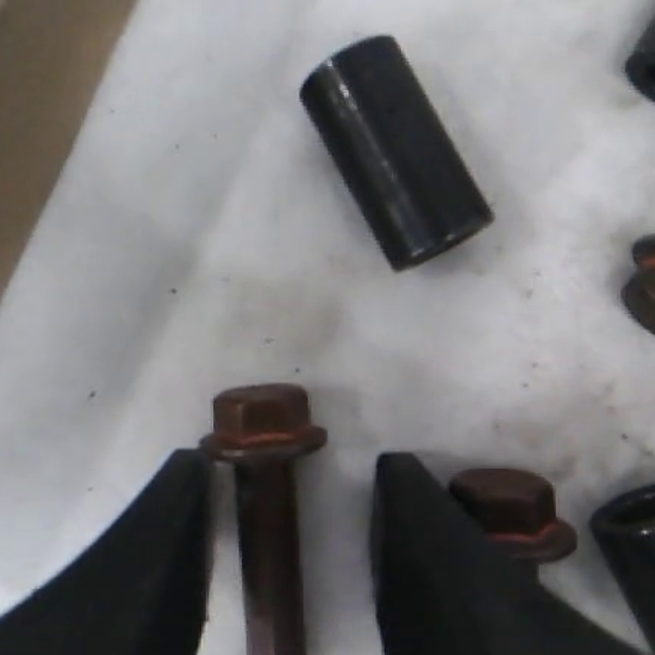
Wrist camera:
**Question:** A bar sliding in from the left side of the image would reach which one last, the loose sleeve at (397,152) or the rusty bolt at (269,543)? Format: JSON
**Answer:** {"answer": "the loose sleeve"}

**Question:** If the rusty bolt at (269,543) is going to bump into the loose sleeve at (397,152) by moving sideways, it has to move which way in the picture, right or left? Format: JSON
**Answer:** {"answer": "right"}

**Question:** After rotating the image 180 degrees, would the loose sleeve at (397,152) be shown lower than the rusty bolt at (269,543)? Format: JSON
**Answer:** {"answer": "yes"}

